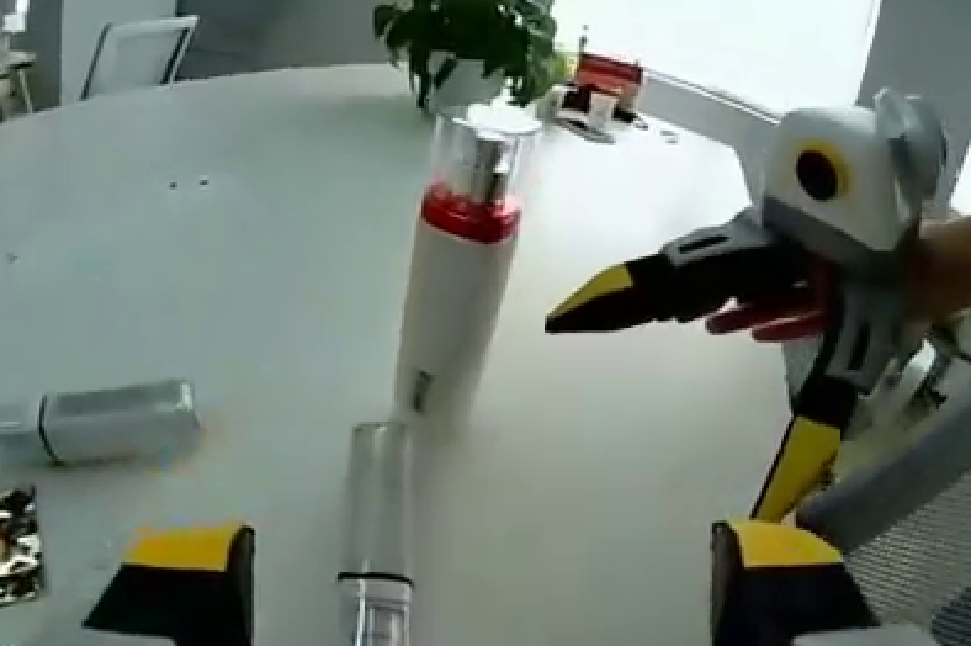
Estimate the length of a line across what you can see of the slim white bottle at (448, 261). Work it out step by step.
Real size: about 4.2 cm
Edge pixels: (413, 254), (508, 273)
Size in the image = sqrt((508 - 413)^2 + (273 - 254)^2) = 97 px
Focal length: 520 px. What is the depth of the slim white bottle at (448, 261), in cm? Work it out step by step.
Distance = focal length * real size / size in the image = 520 * 4.2 / 97 = 22.5 cm
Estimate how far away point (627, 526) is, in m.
0.24
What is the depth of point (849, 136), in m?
0.17
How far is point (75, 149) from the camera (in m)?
0.53
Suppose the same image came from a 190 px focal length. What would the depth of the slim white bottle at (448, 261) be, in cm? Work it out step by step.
Distance = focal length * real size / size in the image = 190 * 4.2 / 97 = 8.2 cm
